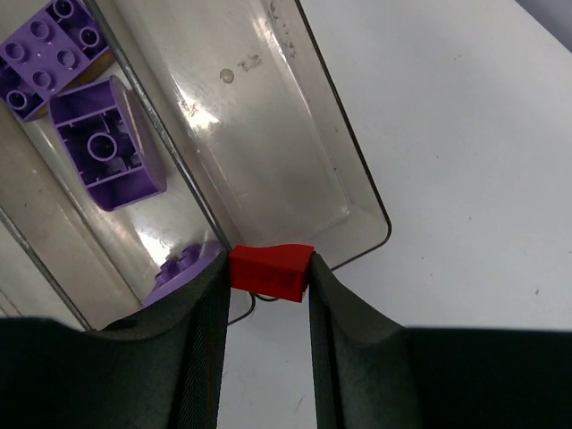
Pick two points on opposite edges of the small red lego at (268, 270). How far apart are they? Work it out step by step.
Actual size ≈ 2.0 cm
Opposite edges: (263, 295), (273, 246)
Size in pixels = sqrt((273 - 263)^2 + (295 - 246)^2) = 50 px
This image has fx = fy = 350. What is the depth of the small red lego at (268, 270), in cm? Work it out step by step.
Distance from the camera = focal length * actual size / size in pixels = 350 * 2.0 / 50 = 14.0 cm
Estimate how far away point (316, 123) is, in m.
0.217
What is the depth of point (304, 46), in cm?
20.2
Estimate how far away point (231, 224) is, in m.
0.224
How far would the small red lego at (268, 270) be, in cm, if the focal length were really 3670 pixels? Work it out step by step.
Distance from the camera = focal length * actual size / size in pixels = 3670 * 2.0 / 50 = 146.8 cm
